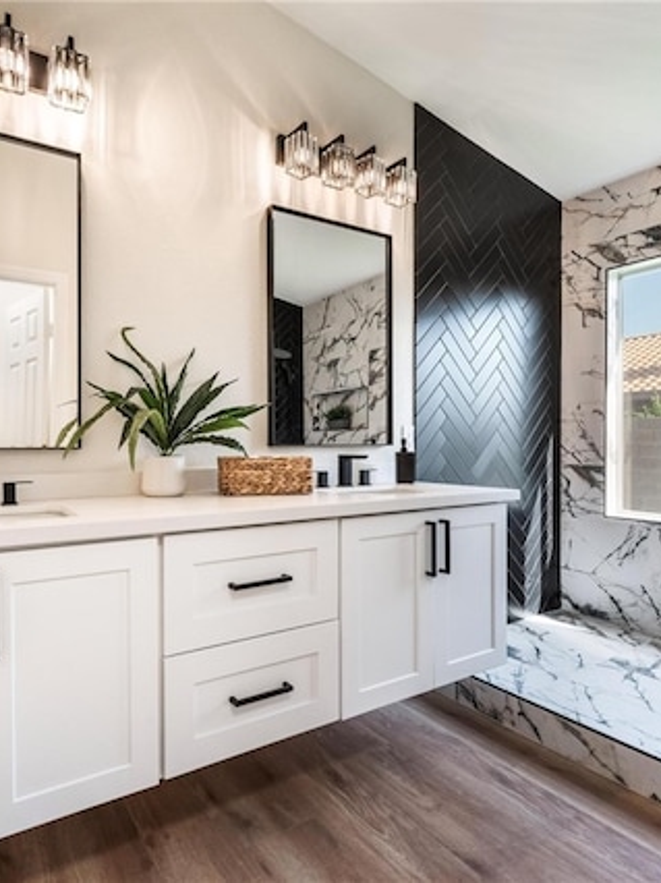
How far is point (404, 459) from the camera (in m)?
2.387
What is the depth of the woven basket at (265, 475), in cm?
176.4
